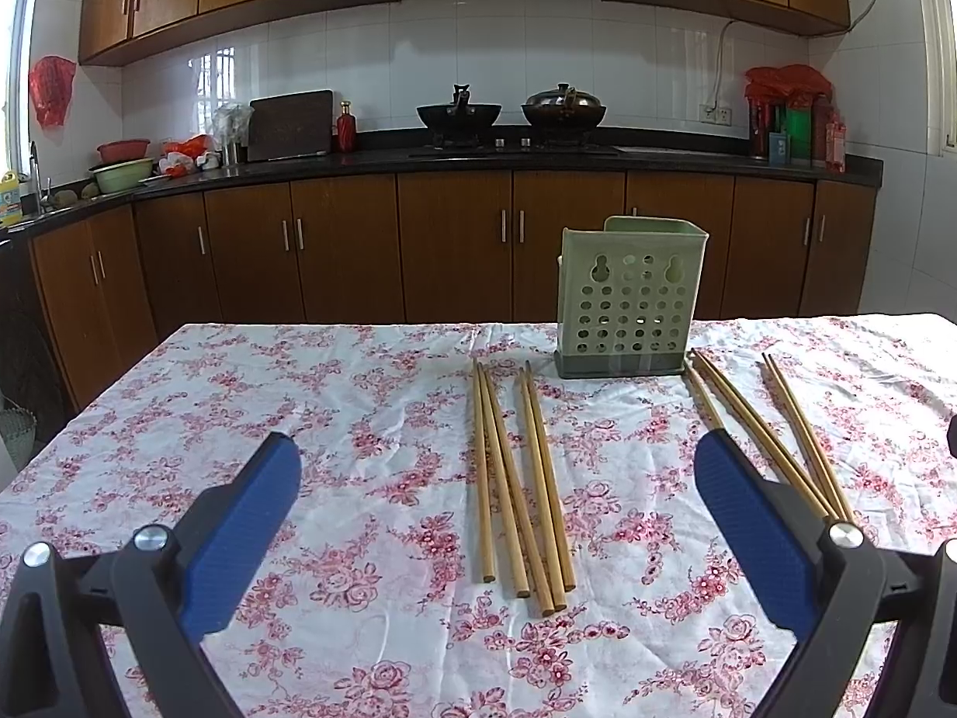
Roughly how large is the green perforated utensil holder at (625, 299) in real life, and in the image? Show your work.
Real size ≈ 15.7 cm
Edges: (627, 376), (635, 216)
Size in pixels = √((635 − 627)² + (376 − 216)²) = 160 px
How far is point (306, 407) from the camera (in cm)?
39.4
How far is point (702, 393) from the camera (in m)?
0.406
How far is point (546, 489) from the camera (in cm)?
30.1
